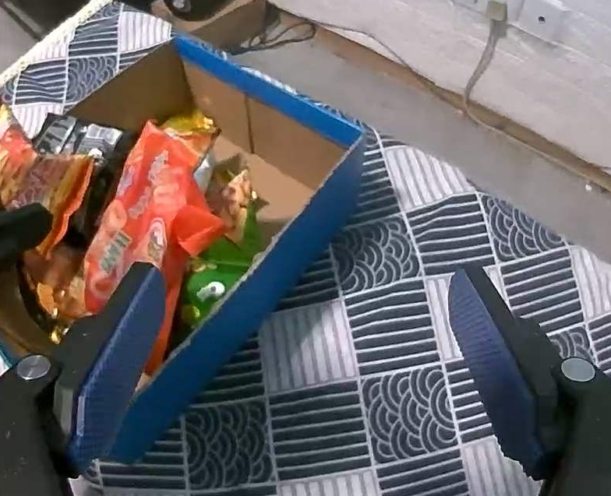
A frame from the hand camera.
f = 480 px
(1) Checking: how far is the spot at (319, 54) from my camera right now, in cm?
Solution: The spot at (319, 54) sits about 105.7 centimeters away.
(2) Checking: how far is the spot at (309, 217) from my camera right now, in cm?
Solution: The spot at (309, 217) sits about 33.7 centimeters away.
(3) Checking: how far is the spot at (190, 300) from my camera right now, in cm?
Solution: The spot at (190, 300) sits about 32.3 centimeters away.
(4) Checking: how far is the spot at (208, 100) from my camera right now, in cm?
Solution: The spot at (208, 100) sits about 46.2 centimeters away.
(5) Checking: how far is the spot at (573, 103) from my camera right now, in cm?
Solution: The spot at (573, 103) sits about 78.3 centimeters away.
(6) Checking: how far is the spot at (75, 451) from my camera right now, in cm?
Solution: The spot at (75, 451) sits about 7.0 centimeters away.
